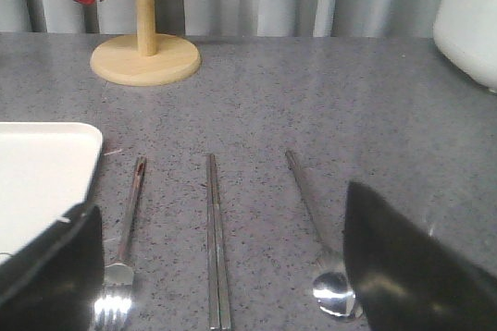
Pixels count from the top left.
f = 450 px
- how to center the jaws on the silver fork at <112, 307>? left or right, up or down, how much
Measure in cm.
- left: 7.4 centimetres, down: 16.1 centimetres
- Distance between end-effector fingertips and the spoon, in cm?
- 24.1 centimetres
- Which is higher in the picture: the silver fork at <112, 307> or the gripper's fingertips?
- the gripper's fingertips
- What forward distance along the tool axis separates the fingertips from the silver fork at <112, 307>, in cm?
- 14.1 centimetres
